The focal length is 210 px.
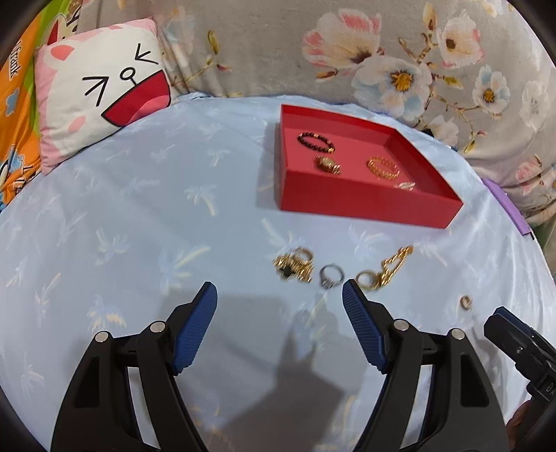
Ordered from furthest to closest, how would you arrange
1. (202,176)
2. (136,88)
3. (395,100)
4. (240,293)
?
(395,100), (136,88), (202,176), (240,293)

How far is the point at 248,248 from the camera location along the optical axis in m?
0.177

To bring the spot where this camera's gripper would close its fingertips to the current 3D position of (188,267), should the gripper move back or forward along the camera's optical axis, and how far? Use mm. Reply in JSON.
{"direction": "forward", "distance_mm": 24}

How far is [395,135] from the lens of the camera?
1.178 feet

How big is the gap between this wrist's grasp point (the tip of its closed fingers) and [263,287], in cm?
2.7

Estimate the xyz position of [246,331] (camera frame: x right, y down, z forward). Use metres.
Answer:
(-0.021, 0.070, 0.128)

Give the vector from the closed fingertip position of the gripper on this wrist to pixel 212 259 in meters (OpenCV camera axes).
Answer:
(-0.052, -0.008, 0.033)

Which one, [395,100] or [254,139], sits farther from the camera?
[395,100]

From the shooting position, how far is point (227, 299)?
0.466 feet

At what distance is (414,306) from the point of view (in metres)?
0.152

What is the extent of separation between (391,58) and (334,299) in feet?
1.792

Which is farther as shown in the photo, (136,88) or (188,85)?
(188,85)

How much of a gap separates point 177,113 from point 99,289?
373mm

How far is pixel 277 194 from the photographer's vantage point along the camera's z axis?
0.233 metres

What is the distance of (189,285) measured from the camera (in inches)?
5.69

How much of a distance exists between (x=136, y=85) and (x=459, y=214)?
67.4 centimetres

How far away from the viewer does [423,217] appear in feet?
0.715

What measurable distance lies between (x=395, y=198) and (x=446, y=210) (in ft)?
0.303

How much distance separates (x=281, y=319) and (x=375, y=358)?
0.272ft

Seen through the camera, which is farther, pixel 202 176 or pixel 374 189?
pixel 202 176

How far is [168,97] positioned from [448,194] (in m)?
0.584

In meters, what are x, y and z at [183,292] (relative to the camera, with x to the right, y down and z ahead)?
(-0.069, 0.049, 0.140)

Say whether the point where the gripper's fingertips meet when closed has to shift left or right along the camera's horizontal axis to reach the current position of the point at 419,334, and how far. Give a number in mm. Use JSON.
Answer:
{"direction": "right", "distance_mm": 55}

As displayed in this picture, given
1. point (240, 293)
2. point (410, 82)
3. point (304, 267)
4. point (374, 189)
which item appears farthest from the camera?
point (410, 82)

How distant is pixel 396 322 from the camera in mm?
71

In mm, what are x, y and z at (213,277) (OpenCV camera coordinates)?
(-49, 39, 152)

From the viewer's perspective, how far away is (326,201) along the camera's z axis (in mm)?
205
